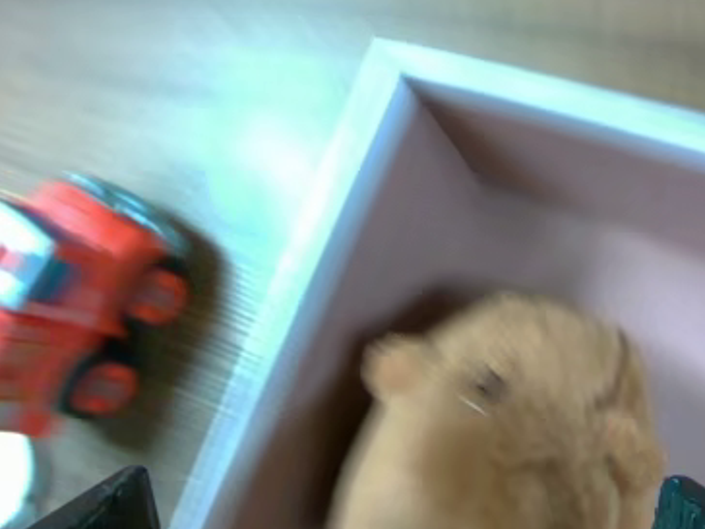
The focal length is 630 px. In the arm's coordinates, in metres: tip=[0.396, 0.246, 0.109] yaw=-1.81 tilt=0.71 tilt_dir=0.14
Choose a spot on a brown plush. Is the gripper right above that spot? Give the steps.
Brown plush: at (502, 477)
Where the gripper would land: (472, 476)
Offset right in the picture ≈ 0.005 m
Offset up in the picture ≈ 0.000 m
Picture right, in the arm's axes = (cos(yaw), sin(yaw)) = (cos(-1.81), sin(-1.81)) = (-0.237, -0.972)
Picture up, in the arm's axes = (-sin(yaw), cos(yaw)) = (0.972, -0.237)
Move = offset right · picture right + offset up · picture up = 0.005 · (-0.237, -0.972) + 0.000 · (0.972, -0.237) = (-0.001, -0.005) m
Goal = tip + move = (0.396, 0.246) + (-0.001, -0.005) = (0.395, 0.241) m
Length of the move = √((-0.001)² + (-0.005)²) = 0.005 m
Lined up (within 0.02 m)? 0.005 < 0.02, so yes
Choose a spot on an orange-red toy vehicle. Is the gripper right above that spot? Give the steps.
Orange-red toy vehicle: at (49, 274)
Where the gripper would land: (472, 476)
Offset right in the picture ≈ -0.154 m
Offset up in the picture ≈ 0.058 m
Picture right, in the arm's axes = (cos(yaw), sin(yaw)) = (cos(-1.81), sin(-1.81)) = (-0.237, -0.972)
Picture up, in the arm's axes = (-sin(yaw), cos(yaw)) = (0.972, -0.237)
Move = offset right · picture right + offset up · picture up = -0.154 · (-0.237, -0.972) + 0.058 · (0.972, -0.237) = (0.093, 0.136) m
Goal = tip + move = (0.396, 0.246) + (0.093, 0.136) = (0.489, 0.382) m
Length of the move = √(0.093² + 0.136²) = 0.165 m
Lined up (within 0.02 m)? 0.165 ≥ 0.02, so no
